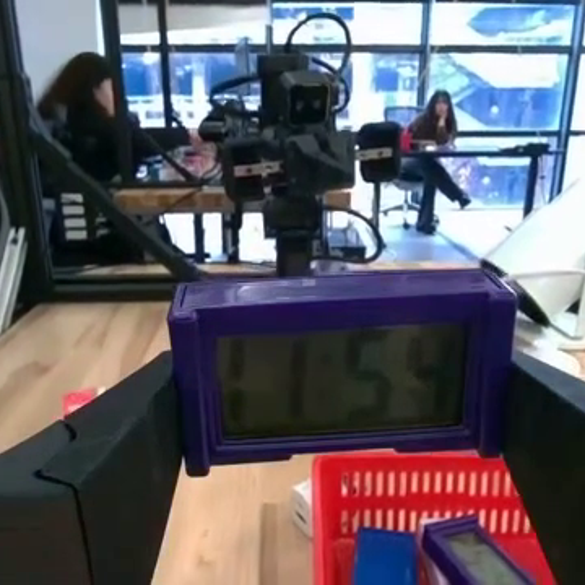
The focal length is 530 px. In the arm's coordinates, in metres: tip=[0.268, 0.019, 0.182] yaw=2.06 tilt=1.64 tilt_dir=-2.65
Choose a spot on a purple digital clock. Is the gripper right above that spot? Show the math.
Purple digital clock: at (338, 385)
Spot straight below the gripper: (350, 378)
Error right in the image ≈ -0.003 m
Error up in the image ≈ -0.011 m
Image right, in the arm's axes = (cos(yaw), sin(yaw)) = (cos(2.06), sin(2.06)) = (-0.470, 0.883)
Image up, in the arm's axes = (-sin(yaw), cos(yaw)) = (-0.883, -0.470)
Move = error right × image right + error up × image up = -0.003 × (-0.470, 0.883) + (-0.011) × (-0.883, -0.470) = (0.011, 0.003) m
Target = tip + move = (0.268, 0.019) + (0.011, 0.003) = (0.279, 0.022) m
Length of the move = √(0.011² + 0.003²) = 0.011 m
Lined up (within 0.02 m)? 0.011 < 0.02, so yes
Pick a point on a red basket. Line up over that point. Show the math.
Red basket: at (387, 489)
Spot straight below the gripper: (350, 378)
Error right in the image ≈ 0.035 m
Error up in the image ≈ 0.168 m, ignoring height (the point only appears below the landing spot because of the viewpoint)
Image right, in the arm's axes = (cos(yaw), sin(yaw)) = (cos(2.06), sin(2.06)) = (-0.470, 0.883)
Image up, in the arm's axes = (-sin(yaw), cos(yaw)) = (-0.883, -0.470)
Move = error right × image right + error up × image up = 0.035 × (-0.470, 0.883) + 0.168 × (-0.883, -0.470) = (-0.165, -0.048) m
Target = tip + move = (0.268, 0.019) + (-0.165, -0.048) = (0.103, -0.029) m
Length of the move = √((-0.165)² + (-0.048)²) = 0.172 m
Lined up to begin with (within 0.02 m)? 0.172 ≥ 0.02, so no
